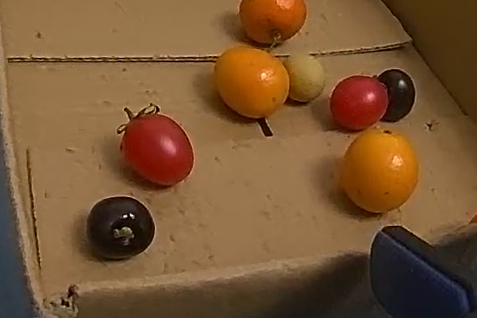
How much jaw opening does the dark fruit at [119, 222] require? 2.8cm
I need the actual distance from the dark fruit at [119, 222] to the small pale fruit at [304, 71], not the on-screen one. 14.8cm
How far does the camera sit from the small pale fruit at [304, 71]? 35.5cm
